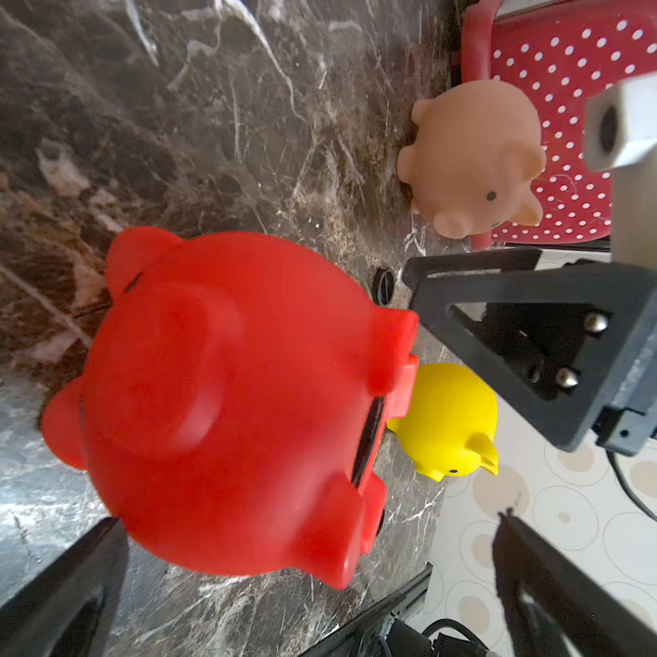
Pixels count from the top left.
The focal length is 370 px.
**Which way should I jog the tool to line it up with the yellow piggy bank near column 445, row 430, left or right?**
right

**In this picture, how far from the camera is the yellow piggy bank near column 445, row 430 (meters)? Round it. Digits only.**
0.37

**What forward advance puts the fingertips level with the pale pink piggy bank near column 471, row 165 (meters)? Round it. Digits only.**
0.24

**What is the up/down distance the TCP must travel in the tool frame to align with the pale pink piggy bank near column 471, row 165 (meters)? Round it.**
up: 0.06

**Operator question: how far should I jog the arm left/right and up/down to center on the red piggy bank near column 245, row 381 (meters)? Round it.**
left: 0.01 and up: 0.04

**How far forward must the end effector still travel before its fingertips draw level with the red piggy bank near column 245, row 381 (meters)? Round it. Digits only.**
0.01

**Am I to the right of the pale pink piggy bank near column 471, row 165, meaning I should slide left? Yes or no?**
No.

